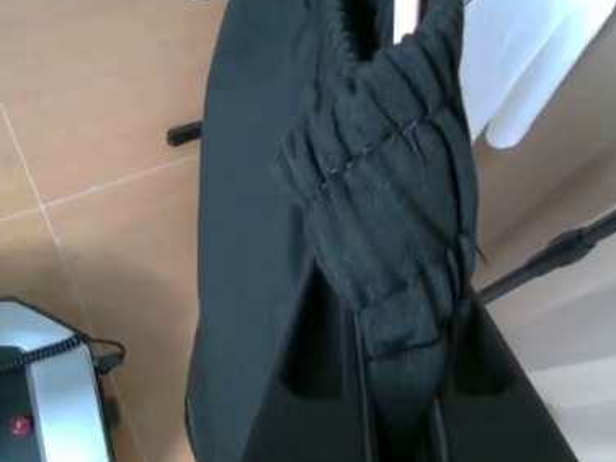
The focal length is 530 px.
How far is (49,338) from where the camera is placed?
930 mm

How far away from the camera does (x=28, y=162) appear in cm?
131.5

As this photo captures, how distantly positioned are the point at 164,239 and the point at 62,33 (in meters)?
0.661

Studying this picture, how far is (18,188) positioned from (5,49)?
0.410 m

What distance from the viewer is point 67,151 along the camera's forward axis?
135.1cm

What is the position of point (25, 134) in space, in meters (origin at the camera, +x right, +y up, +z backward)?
(-0.691, 0.236, -1.342)

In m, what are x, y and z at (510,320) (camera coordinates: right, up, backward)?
(0.468, -0.206, -1.187)

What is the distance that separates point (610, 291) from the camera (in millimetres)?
898

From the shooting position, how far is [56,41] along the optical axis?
4.835ft

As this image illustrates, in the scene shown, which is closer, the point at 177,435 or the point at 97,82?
the point at 177,435

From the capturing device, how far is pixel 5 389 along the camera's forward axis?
2.983ft

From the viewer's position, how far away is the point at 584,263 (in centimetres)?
92.6

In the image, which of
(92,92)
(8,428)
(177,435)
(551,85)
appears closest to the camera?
(551,85)

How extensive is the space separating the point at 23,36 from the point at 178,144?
1.648 ft

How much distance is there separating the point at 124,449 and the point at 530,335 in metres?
0.900

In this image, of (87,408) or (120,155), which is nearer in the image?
(87,408)

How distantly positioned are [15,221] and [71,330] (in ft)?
1.464

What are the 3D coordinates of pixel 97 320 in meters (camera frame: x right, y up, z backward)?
(-0.470, -0.202, -1.202)

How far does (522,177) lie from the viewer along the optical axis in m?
0.990

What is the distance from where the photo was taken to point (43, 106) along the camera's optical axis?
4.541 ft

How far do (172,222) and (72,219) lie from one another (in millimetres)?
227

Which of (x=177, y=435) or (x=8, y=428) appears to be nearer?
(x=8, y=428)

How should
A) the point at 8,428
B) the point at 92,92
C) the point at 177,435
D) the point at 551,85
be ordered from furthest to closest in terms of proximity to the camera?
1. the point at 92,92
2. the point at 177,435
3. the point at 8,428
4. the point at 551,85
